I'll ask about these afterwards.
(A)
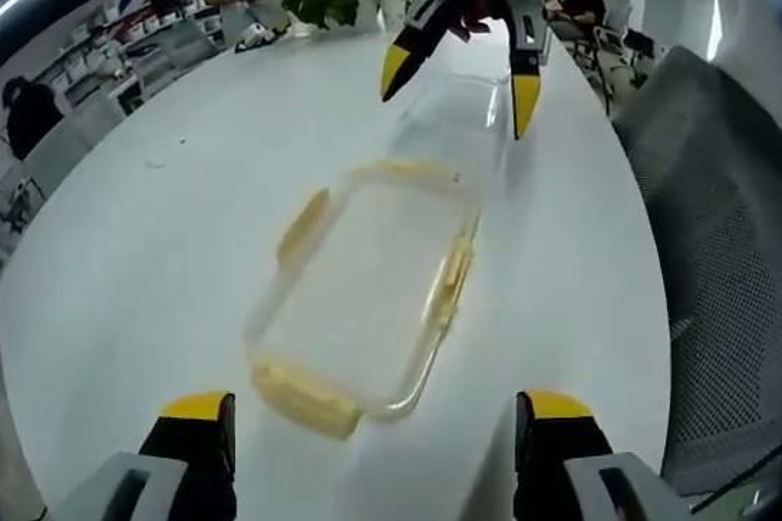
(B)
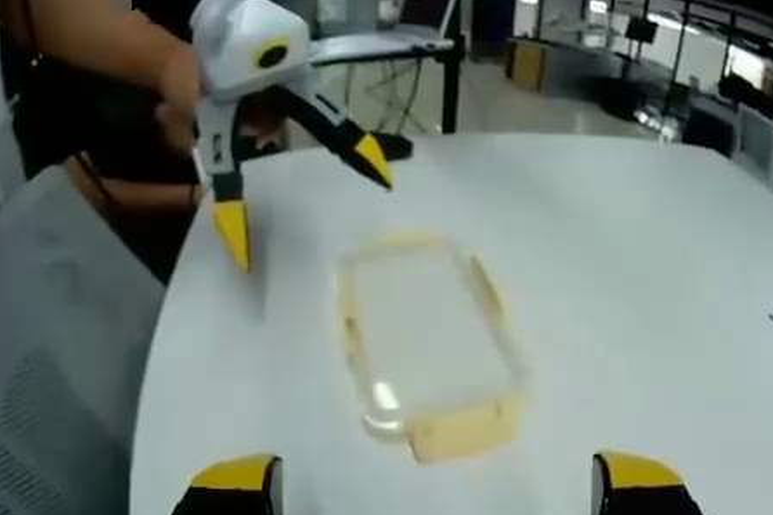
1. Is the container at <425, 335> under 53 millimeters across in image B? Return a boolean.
False
